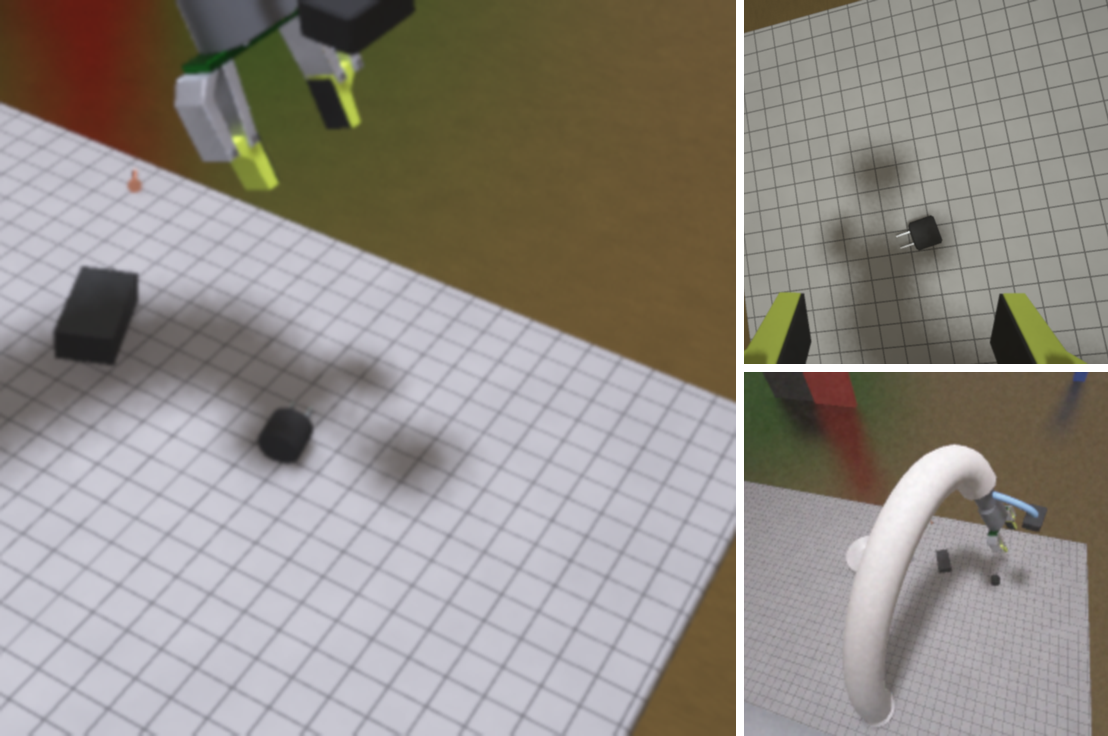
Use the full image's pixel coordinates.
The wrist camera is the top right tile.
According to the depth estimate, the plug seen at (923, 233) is 0.295 meters from the camera.
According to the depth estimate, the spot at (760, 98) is 0.331 meters from the camera.
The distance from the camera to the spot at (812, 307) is 0.317 meters.
